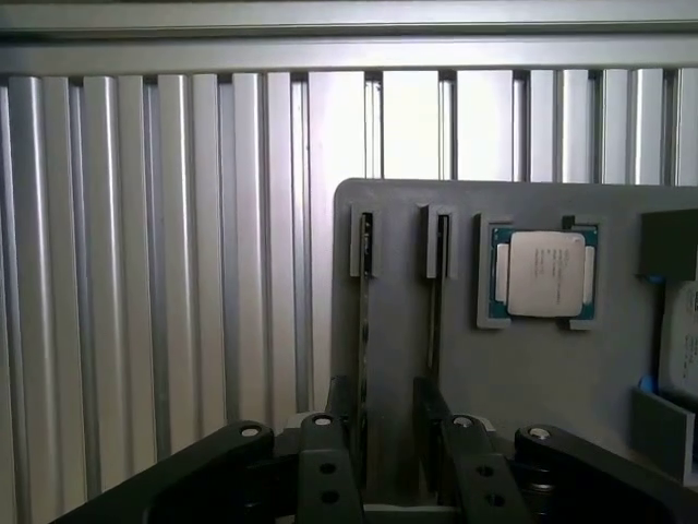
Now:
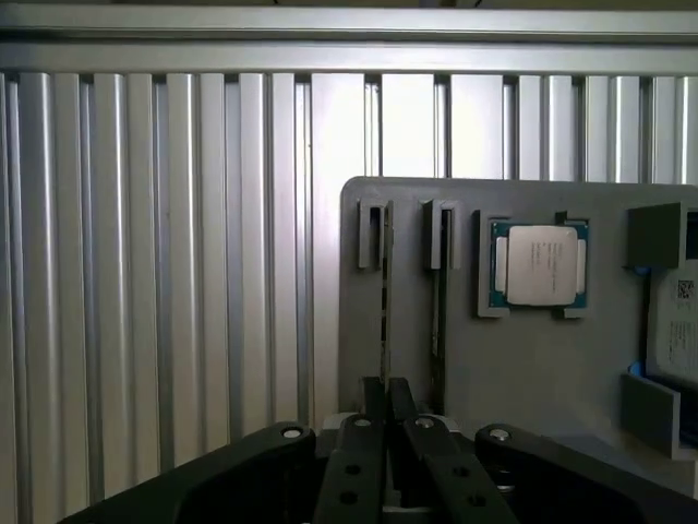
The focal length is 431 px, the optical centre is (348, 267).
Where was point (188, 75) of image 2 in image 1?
[179, 77]
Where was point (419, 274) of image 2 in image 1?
[415, 282]
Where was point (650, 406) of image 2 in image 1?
[660, 426]
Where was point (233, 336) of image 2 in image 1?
[227, 341]
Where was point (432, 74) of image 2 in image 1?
[436, 71]
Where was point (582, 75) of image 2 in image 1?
[599, 69]
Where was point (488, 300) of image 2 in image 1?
[487, 311]
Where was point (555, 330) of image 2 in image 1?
[560, 342]
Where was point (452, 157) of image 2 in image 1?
[458, 156]
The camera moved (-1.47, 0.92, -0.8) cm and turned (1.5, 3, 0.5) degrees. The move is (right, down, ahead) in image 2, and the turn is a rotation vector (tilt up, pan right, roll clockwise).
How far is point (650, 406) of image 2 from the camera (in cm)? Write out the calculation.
In image 1: (660, 426)
Lens distortion: small
Without the rotation = (660, 426) rotated by (-1.5, -3, -0.5) degrees = (631, 430)
Shift in y = 430 - 406 = 24 px
Pixels from centre = 430 - 267 = 163 px
Depth = (focal length * move down - pixels from centre * move ahead) / shift = (431 * 0.92 - 163 * (-0.8)) / 24 = (396.52 - (-130.4)) / 24 = 526.92 / 24 = 22.0 cm
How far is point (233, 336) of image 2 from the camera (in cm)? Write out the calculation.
In image 1: (227, 341)
Lens distortion: small
Without the rotation = (227, 341) rotated by (-1.5, -3, -0.5) degrees = (202, 355)
Shift in x = 202 - 233 = -31 px
Pixels from centre = 202 - 348 = -146 px
Depth = (focal length * move right - pixels from centre * move ahead) / shift = (431 * (-1.47) - (-146) * (-0.8)) / (-31) = (-633.57 - 116.8) / (-31) = -750.37 / (-31) = 24.2 cm
